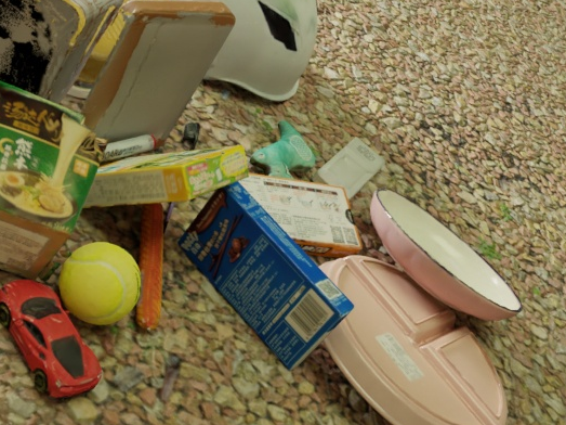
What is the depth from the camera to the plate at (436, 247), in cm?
104.7
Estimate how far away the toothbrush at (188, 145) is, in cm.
98.7
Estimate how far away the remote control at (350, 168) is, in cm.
114.0
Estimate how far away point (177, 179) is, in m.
0.85
